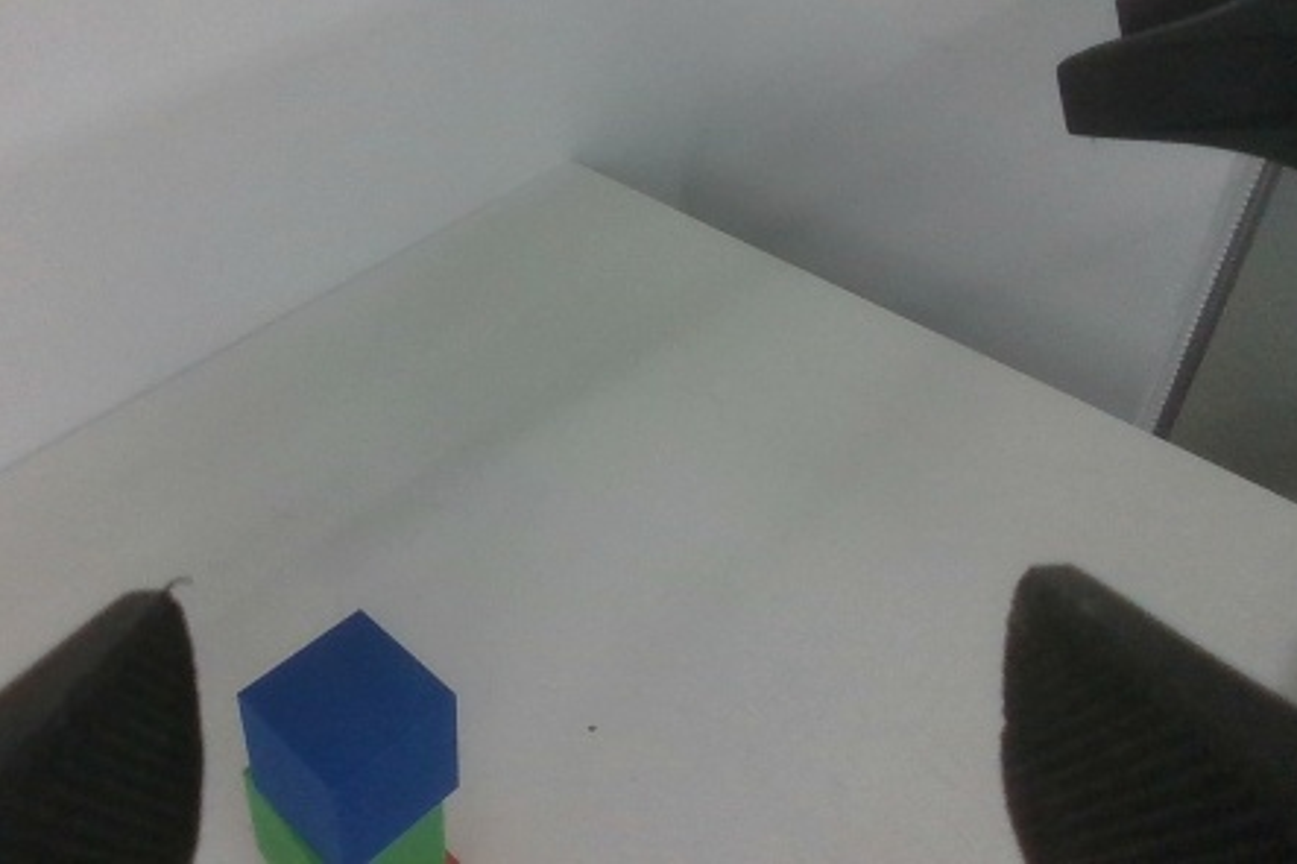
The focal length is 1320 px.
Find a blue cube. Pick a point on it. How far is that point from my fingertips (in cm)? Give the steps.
Where the fingertips would meet: pixel (612, 661), depth ≈ 11.9 cm
Blue cube: pixel (352, 724), depth ≈ 42.1 cm
Ahead = object depth − fingertip depth = 42.1 − 11.9 = 30.2 cm
Right of the fingertips ≈ -7.3 cm
Down from the fingertips ≈ 9.3 cm
Straight-line distance = √(ahead² + right² + down²) = √(30.2² + (-7.3)² + 9.3²) = 32.4 cm
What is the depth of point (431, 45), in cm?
81.5
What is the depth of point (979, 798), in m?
0.565
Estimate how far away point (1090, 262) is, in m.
0.901
